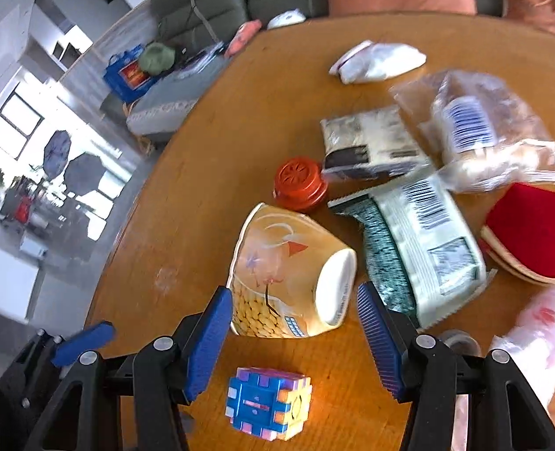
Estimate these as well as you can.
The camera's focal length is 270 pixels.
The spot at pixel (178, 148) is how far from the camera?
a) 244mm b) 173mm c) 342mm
c
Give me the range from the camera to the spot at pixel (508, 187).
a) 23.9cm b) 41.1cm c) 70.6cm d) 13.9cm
d
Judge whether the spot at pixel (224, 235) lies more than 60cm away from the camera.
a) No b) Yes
a
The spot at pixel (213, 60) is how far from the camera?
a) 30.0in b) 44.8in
b
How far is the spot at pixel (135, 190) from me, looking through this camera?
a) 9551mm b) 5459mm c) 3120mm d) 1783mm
d
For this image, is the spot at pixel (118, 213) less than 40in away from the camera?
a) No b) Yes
a
